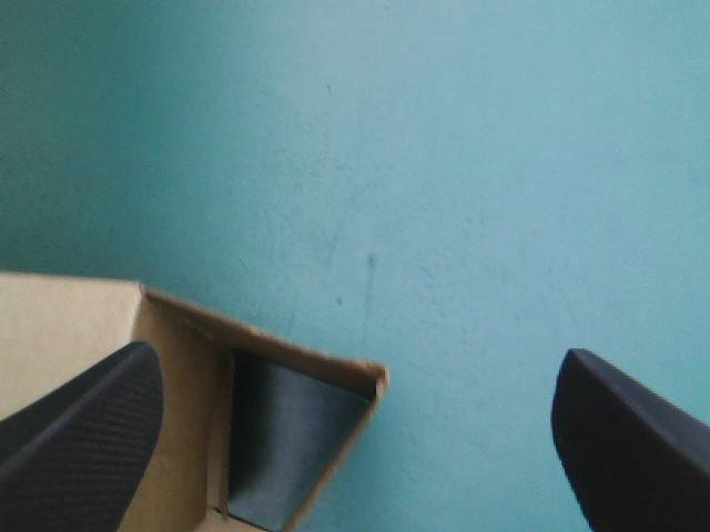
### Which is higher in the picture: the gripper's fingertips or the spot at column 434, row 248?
the spot at column 434, row 248

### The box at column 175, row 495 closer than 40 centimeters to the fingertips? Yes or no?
yes

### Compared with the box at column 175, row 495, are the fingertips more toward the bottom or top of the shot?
top

